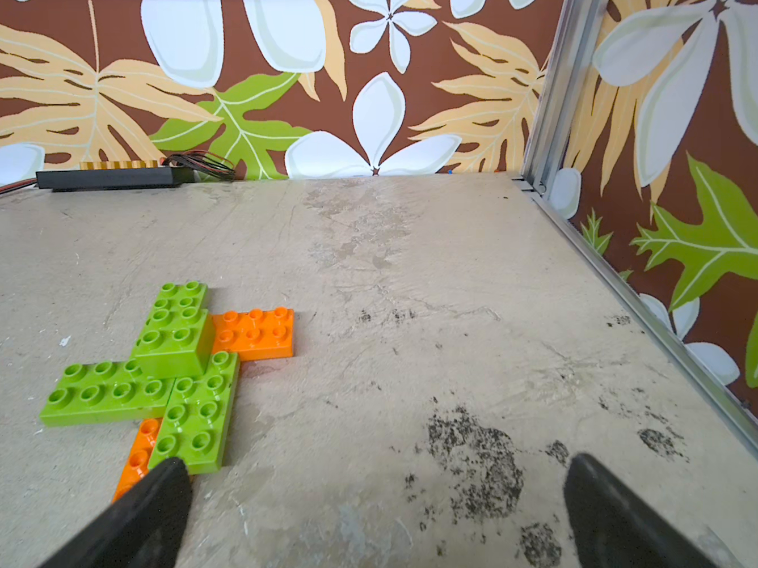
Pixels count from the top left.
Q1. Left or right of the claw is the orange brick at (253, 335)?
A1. left

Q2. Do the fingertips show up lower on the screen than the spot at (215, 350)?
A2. yes

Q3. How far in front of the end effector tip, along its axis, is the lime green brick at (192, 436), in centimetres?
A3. ~7 centimetres

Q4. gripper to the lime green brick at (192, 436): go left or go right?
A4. left

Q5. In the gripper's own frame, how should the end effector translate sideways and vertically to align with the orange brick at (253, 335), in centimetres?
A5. left 8 centimetres; down 6 centimetres

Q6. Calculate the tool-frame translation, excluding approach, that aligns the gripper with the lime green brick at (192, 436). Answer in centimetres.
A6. left 9 centimetres; down 7 centimetres

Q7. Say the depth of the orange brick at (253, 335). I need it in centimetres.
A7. ~24 centimetres

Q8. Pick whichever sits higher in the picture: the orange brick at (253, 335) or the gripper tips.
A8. the orange brick at (253, 335)

